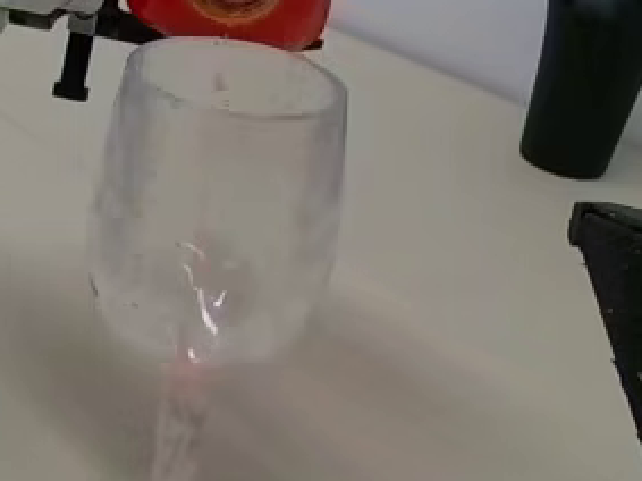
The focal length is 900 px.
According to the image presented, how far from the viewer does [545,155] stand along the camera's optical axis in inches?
26.86

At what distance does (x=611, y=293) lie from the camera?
0.104 m

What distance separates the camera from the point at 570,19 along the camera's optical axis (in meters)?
0.641

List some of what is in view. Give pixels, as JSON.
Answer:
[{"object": "wine glass", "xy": [212, 193]}]

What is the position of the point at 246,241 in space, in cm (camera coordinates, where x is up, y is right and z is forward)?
(0.0, -2.0, 23.5)

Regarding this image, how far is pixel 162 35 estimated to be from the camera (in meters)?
0.284

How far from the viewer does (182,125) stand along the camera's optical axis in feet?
0.722

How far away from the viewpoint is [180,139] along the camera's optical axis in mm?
222

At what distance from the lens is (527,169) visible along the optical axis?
0.682 metres

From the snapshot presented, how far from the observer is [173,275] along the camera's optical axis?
23.8cm
